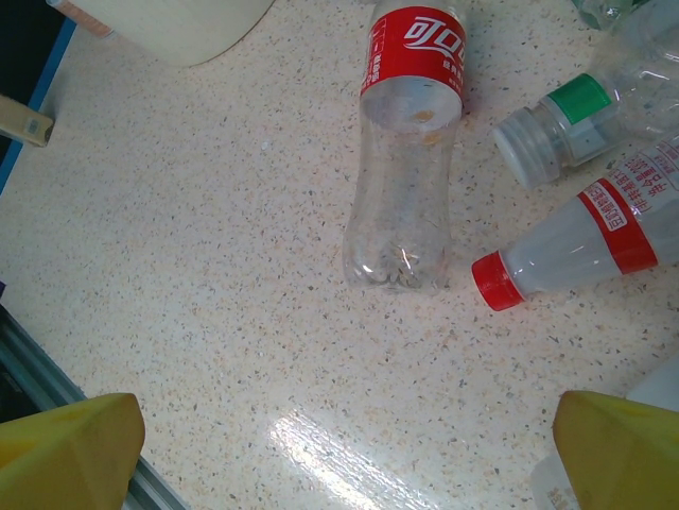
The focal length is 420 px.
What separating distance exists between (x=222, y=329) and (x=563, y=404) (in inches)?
11.04

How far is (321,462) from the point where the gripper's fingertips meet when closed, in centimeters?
19.7

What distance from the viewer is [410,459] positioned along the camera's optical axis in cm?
24.0

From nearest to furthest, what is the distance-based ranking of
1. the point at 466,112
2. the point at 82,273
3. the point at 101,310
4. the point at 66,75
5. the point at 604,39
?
1. the point at 604,39
2. the point at 466,112
3. the point at 101,310
4. the point at 82,273
5. the point at 66,75

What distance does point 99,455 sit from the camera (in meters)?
0.078

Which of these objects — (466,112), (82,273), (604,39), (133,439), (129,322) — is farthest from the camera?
(82,273)

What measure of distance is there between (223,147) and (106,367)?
0.234 metres

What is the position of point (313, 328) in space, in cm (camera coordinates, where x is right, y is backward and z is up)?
(-1.9, -29.1, -4.9)

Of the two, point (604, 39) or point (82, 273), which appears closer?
point (604, 39)

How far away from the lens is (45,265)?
485 millimetres

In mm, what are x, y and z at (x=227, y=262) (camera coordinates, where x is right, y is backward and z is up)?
(-94, -345, -3)

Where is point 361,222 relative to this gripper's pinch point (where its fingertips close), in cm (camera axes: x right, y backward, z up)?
(1.0, -13.4, 5.5)

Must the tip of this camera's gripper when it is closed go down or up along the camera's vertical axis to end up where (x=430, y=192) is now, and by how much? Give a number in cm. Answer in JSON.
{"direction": "up", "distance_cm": 7.1}

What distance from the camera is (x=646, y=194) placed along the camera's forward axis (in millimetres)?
171

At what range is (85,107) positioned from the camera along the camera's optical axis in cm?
52.7

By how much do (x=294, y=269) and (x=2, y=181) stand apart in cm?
56.2

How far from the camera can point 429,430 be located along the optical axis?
0.783 ft

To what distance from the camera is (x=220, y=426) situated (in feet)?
1.015

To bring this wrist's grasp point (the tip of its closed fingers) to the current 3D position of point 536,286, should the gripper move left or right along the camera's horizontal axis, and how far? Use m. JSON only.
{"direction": "right", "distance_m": 0.096}

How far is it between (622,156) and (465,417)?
0.166 m

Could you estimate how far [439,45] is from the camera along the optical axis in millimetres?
234

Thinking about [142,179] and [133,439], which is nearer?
[133,439]

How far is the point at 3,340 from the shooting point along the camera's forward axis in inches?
19.24

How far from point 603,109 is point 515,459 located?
17.8 cm

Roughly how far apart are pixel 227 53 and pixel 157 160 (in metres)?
0.129

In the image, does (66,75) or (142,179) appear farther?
(66,75)

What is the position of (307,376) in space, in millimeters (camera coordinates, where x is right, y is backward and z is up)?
(-23, -285, -80)
